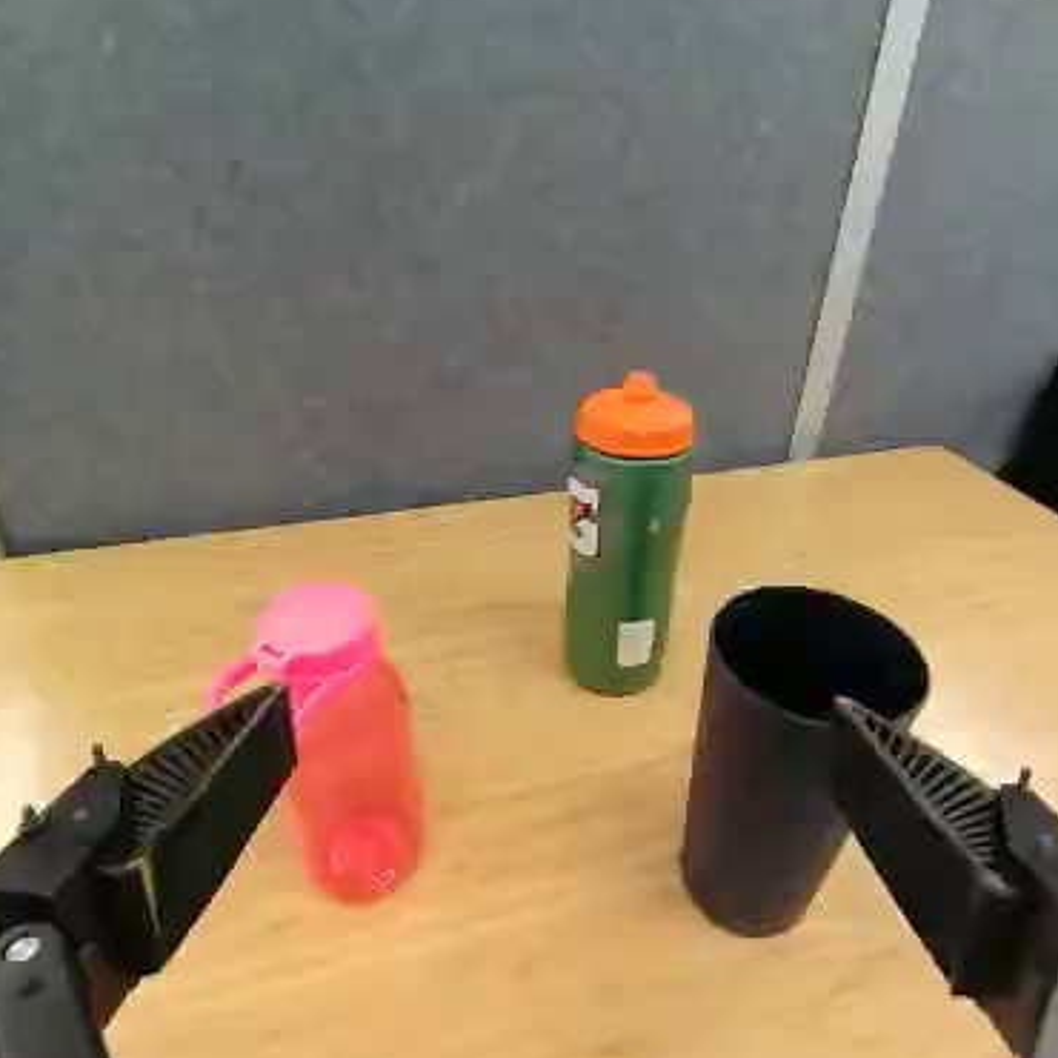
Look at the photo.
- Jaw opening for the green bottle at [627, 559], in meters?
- Best guess: 0.071 m.
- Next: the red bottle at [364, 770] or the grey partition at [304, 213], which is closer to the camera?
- Should be the red bottle.
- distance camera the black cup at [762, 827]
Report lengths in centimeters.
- The camera is 29.6 cm from the black cup at [762, 827].
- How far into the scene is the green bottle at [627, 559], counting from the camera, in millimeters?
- The depth is 419 mm.
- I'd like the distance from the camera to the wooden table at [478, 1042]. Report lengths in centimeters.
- Roughly 30.9 cm.
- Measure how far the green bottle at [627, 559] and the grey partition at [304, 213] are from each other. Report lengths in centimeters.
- Looks like 39.6 cm.
